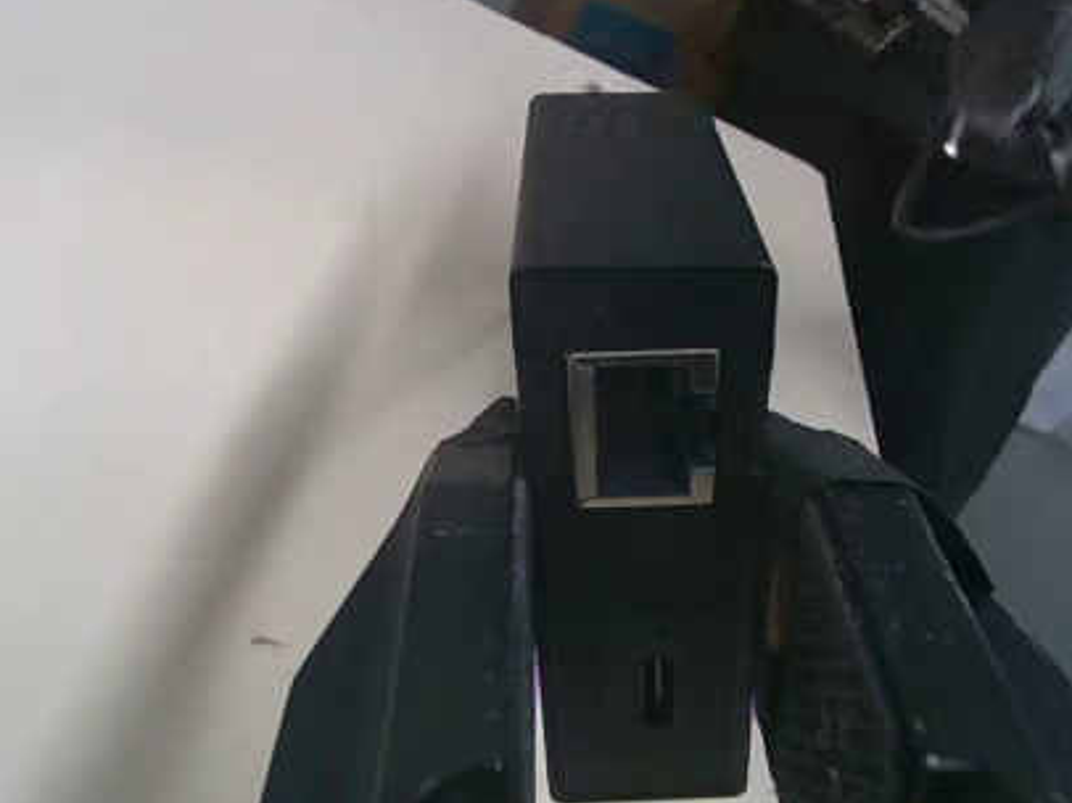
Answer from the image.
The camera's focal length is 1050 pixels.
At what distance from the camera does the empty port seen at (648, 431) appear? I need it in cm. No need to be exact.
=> 8 cm
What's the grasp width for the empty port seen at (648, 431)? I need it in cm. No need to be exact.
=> 1 cm
